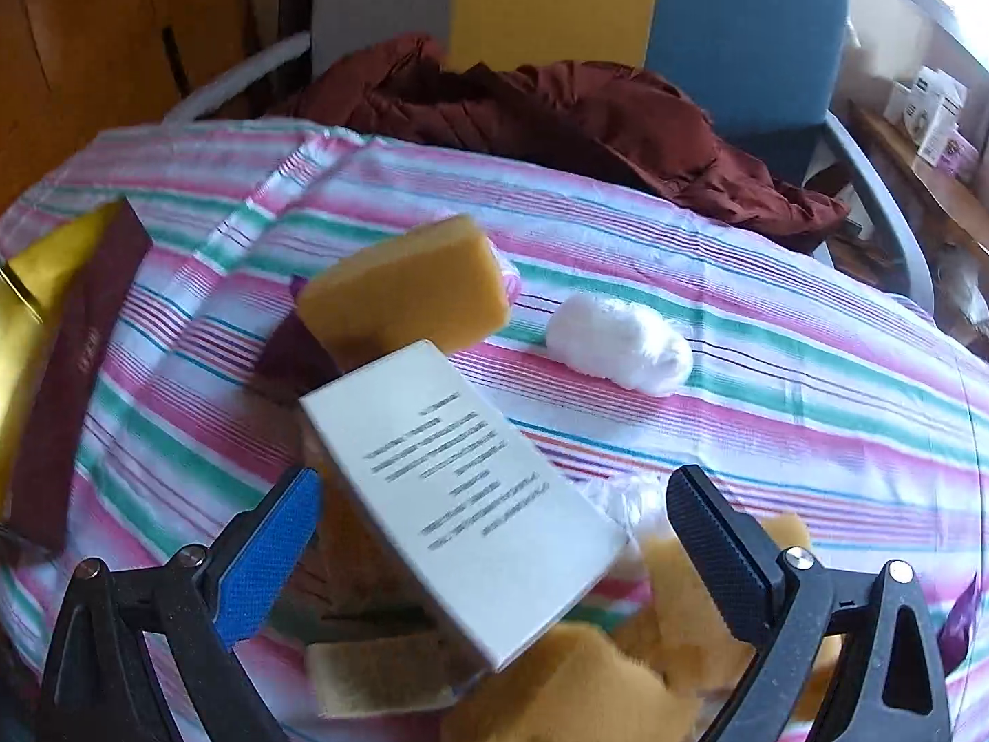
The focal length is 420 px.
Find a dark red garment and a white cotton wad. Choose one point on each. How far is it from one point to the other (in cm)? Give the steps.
Dark red garment: pixel (538, 117), depth ≈ 36.9 cm
White cotton wad: pixel (621, 344), depth ≈ 19.3 cm
Offset in the image plane ≈ 22.1 cm
Depth offset = 36.9 - 19.3 = 17.6 cm
Distance = √(offset in the image plane² + depth offset²) = √(22.1² + 17.6²) = 28.3 cm
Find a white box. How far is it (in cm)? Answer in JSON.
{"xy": [462, 495], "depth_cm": 10.7}
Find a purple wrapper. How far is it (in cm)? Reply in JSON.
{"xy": [290, 351], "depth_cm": 19.6}
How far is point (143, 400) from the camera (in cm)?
19.3
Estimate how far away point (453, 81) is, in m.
0.415
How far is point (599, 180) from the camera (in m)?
0.349
